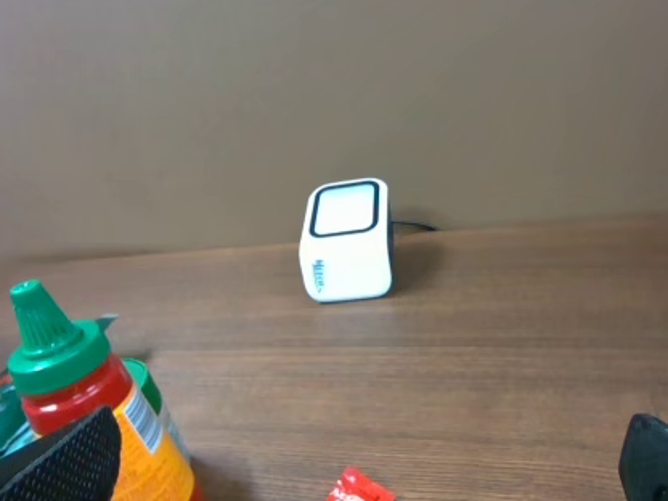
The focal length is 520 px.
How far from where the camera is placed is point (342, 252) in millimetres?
505

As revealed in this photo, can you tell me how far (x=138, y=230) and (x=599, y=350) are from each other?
62.7 centimetres

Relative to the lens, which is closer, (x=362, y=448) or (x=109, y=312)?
(x=362, y=448)

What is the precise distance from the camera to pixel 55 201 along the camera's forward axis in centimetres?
78.8

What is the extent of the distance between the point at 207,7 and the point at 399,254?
35.0cm

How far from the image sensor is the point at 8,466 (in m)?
0.07

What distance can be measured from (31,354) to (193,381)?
23.3cm

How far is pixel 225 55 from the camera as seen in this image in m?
0.61

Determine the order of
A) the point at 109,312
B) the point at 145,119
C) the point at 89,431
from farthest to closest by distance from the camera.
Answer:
1. the point at 145,119
2. the point at 109,312
3. the point at 89,431

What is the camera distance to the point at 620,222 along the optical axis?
54.5 centimetres

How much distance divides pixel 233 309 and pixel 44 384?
331 mm

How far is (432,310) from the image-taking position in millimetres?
473

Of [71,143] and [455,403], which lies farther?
[71,143]

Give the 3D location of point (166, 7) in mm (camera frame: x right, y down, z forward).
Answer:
(-190, -278, 604)

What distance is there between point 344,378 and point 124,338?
0.27 meters

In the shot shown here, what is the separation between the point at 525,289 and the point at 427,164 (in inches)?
7.84

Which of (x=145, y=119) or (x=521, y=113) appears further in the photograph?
(x=145, y=119)

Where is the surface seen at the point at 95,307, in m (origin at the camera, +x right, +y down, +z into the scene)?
(-0.287, 0.069, 0.651)

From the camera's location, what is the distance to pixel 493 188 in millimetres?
590

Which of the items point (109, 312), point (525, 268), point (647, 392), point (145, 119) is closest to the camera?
point (647, 392)

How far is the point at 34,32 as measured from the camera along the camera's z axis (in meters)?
0.67

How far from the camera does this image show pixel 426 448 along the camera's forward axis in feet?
1.09

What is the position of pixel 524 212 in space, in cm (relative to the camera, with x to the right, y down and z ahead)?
(22.2, -4.4, 59.2)
